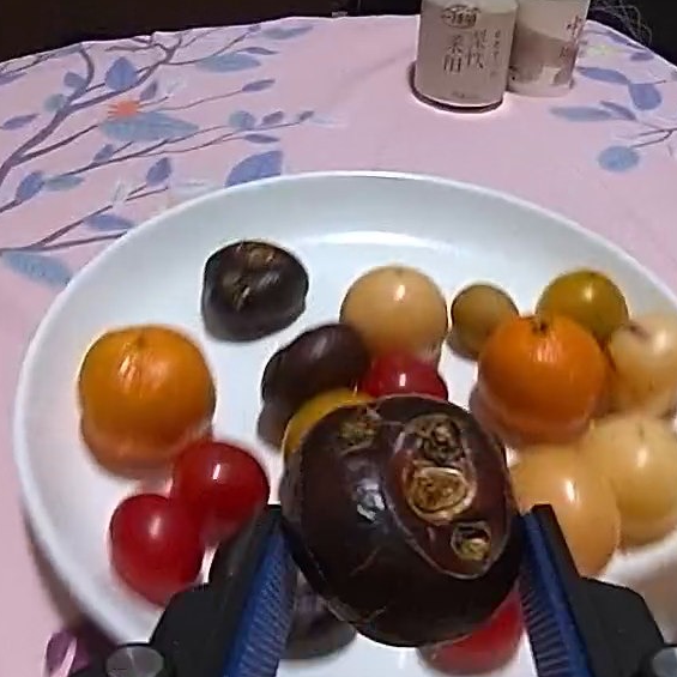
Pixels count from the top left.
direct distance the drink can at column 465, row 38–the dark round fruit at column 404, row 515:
42.4 cm.
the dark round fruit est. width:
3.4 cm.
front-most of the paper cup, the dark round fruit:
The dark round fruit.
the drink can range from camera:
45.9 cm.
